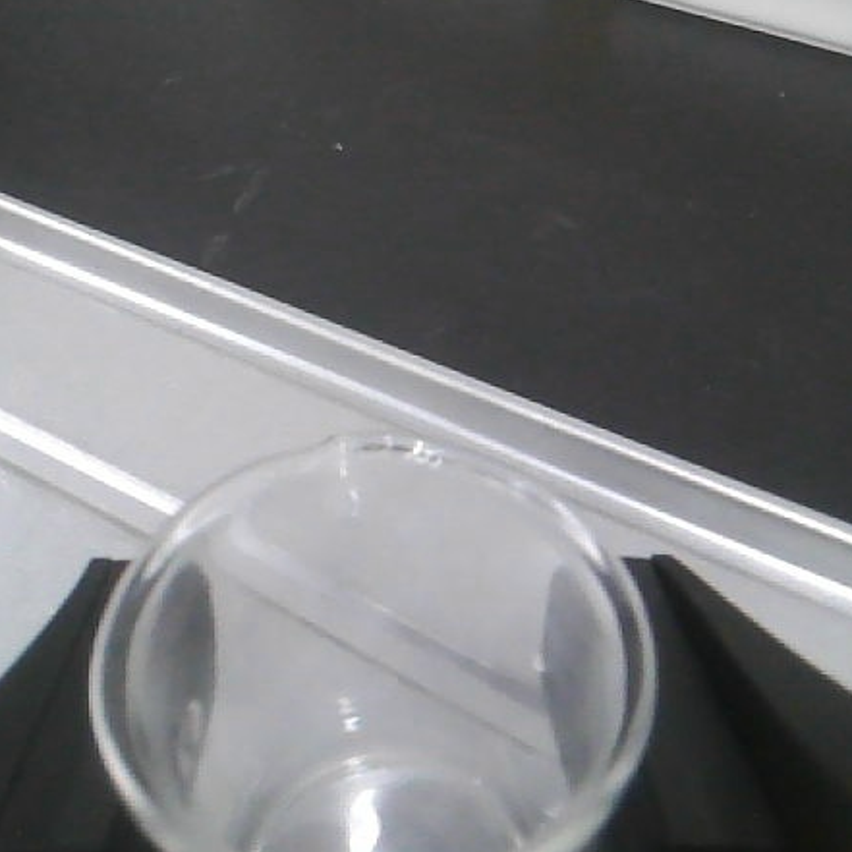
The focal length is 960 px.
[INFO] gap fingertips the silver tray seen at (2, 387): 11.5 cm
